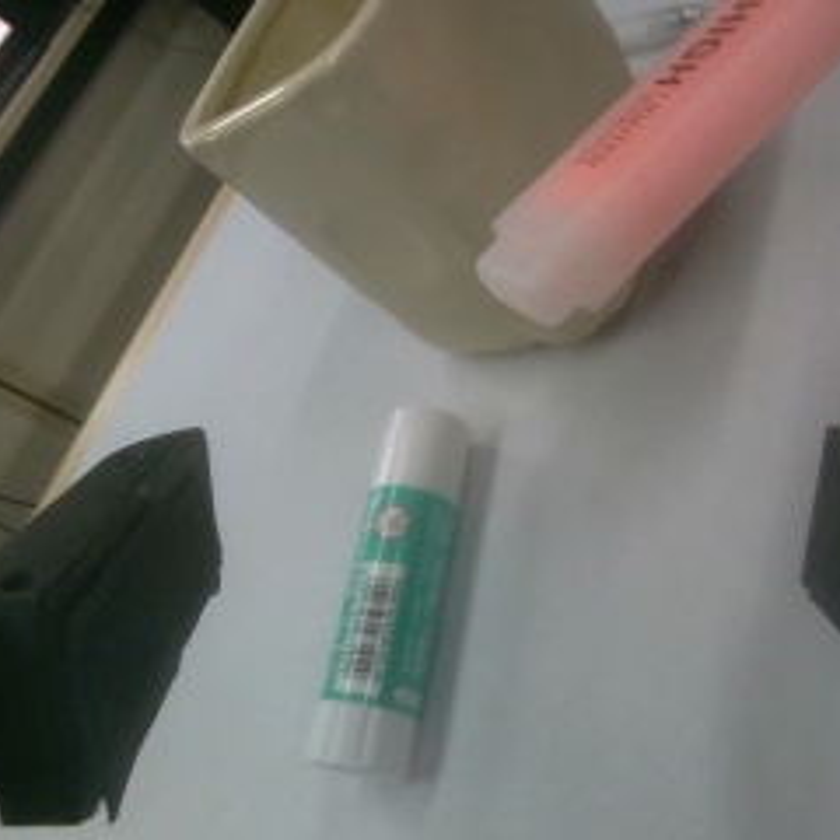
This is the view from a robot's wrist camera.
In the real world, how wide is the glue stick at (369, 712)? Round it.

2 centimetres.

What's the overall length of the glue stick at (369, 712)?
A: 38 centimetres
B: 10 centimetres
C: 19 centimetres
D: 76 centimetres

B

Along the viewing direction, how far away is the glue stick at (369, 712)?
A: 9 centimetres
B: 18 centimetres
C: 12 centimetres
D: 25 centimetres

B

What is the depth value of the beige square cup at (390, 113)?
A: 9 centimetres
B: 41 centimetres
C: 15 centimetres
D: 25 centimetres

C

